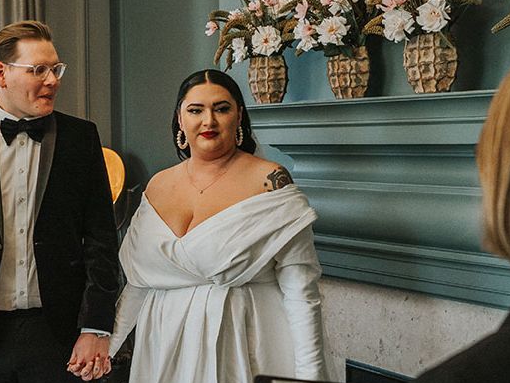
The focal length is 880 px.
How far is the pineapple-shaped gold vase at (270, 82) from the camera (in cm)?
313.1
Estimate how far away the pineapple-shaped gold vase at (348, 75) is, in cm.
284.0
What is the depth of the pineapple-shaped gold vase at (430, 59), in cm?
256.4
